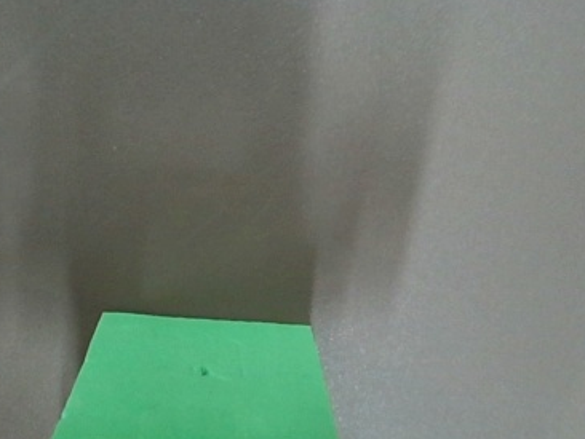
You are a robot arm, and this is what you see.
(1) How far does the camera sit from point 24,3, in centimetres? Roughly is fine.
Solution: Looks like 15 cm.
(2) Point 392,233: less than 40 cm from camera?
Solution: yes
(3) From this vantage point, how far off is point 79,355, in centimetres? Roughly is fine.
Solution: Roughly 18 cm from the viewpoint.
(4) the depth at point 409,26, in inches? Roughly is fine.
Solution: The camera is 6 in from point 409,26.
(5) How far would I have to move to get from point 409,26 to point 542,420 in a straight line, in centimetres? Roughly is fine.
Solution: 12 cm or so.
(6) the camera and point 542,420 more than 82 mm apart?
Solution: yes
